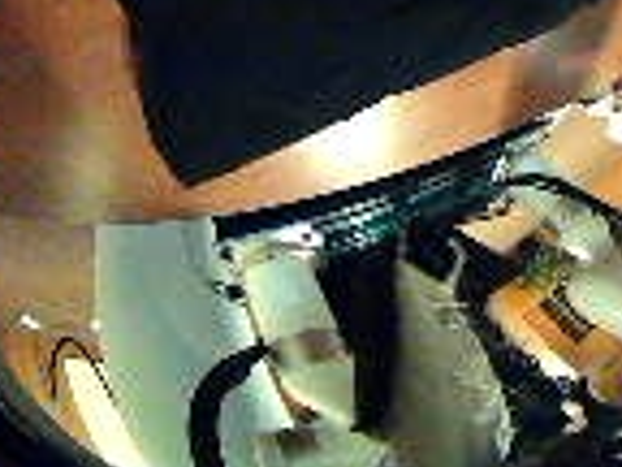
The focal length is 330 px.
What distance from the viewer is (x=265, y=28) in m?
0.16

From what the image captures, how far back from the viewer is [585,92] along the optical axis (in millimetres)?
376

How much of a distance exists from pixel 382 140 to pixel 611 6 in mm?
348

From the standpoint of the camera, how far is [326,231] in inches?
19.75

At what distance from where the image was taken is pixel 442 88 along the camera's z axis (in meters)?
0.25

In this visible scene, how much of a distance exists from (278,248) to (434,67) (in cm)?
33.7

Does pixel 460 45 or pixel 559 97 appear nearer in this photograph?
pixel 460 45

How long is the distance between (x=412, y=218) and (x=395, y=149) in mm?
289

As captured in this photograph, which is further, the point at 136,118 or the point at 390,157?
the point at 390,157

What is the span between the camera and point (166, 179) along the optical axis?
0.27 m

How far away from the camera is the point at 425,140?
31.2 cm

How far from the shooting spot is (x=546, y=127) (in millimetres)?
504

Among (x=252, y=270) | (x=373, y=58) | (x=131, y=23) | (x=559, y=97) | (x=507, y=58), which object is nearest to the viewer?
(x=131, y=23)

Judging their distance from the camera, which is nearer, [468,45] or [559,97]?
[468,45]

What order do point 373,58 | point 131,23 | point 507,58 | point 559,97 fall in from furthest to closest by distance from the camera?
point 559,97
point 507,58
point 373,58
point 131,23

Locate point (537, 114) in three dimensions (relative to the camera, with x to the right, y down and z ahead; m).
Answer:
(0.294, -0.123, 0.362)

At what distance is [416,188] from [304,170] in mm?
257

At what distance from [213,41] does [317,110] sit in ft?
0.25

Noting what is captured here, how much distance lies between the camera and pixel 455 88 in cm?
26.0

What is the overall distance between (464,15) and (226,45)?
0.15m

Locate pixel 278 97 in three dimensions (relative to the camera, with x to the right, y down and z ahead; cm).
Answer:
(-2.1, -7.6, 19.3)

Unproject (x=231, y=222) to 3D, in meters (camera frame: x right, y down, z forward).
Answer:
(-0.099, -0.008, 0.464)

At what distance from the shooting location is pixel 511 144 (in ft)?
1.64
